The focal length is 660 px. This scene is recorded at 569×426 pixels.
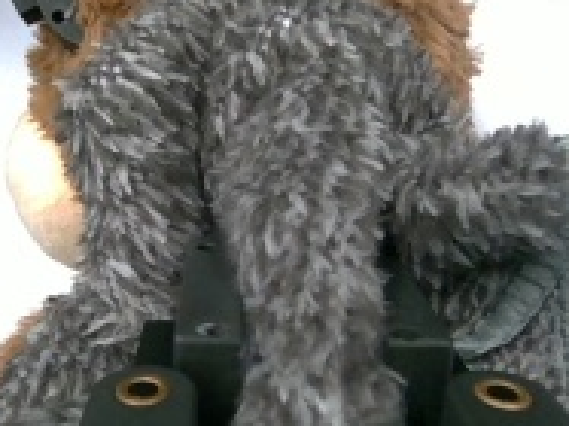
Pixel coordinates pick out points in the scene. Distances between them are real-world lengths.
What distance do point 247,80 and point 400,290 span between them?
0.04 m

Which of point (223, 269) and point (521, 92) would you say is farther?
point (521, 92)

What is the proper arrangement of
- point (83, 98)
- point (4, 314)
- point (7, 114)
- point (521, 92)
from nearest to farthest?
1. point (83, 98)
2. point (4, 314)
3. point (521, 92)
4. point (7, 114)

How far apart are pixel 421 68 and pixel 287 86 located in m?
0.03

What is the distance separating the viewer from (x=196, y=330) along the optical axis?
0.08 meters

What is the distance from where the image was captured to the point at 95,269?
10.6 centimetres

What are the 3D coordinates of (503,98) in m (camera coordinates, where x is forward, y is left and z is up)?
(0.262, -0.082, 0.043)

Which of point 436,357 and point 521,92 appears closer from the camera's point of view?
point 436,357

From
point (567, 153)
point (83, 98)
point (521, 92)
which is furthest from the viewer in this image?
point (521, 92)

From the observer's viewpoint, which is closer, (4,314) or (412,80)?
(412,80)

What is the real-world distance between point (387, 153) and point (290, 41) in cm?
2.8

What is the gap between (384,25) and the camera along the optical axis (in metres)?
0.12

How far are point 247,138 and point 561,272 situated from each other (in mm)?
48

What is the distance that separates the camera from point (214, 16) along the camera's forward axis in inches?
4.87

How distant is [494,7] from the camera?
11.28 inches

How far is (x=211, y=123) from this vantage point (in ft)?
0.36

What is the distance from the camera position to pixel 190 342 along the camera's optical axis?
0.250 feet

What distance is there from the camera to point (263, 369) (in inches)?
2.97

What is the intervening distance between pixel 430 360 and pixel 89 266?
0.193 feet

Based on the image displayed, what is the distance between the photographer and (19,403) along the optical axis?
90 millimetres

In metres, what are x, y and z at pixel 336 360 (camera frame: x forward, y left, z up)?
(0.074, -0.006, -0.016)

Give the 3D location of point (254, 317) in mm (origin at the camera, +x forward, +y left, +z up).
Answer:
(81, 4, -13)
